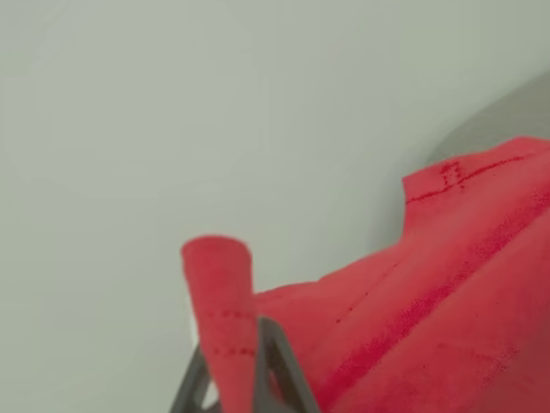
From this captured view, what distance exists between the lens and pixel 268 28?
1.881 ft

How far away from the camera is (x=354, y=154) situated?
27.20 inches

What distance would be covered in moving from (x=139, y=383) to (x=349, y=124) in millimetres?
381

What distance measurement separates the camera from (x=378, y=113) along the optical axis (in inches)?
27.19

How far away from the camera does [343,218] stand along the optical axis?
0.72 m

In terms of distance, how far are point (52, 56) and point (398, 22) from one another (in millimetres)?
384

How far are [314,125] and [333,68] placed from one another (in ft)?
0.21

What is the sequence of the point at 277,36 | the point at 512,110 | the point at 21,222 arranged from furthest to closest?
1. the point at 512,110
2. the point at 277,36
3. the point at 21,222

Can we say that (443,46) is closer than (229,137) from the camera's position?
No

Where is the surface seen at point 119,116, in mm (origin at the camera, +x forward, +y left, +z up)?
(513, 140, 81)

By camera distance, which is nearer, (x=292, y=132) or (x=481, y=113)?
(x=292, y=132)

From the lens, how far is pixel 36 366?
539 millimetres

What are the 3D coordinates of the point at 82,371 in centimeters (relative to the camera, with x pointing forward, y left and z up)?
(57.1, 20.0, -17.2)

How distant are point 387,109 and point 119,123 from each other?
33.3cm

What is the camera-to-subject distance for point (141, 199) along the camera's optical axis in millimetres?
551

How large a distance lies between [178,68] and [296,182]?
19.4 centimetres

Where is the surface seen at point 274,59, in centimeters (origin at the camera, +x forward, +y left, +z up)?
(58.7, 0.1, 14.7)

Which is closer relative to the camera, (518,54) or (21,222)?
(21,222)

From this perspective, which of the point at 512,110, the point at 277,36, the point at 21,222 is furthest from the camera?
the point at 512,110

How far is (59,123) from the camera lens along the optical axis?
48.5 centimetres

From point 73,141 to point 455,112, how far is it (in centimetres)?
49.7

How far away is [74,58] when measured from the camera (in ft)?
1.56

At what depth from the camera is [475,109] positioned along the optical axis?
788 millimetres
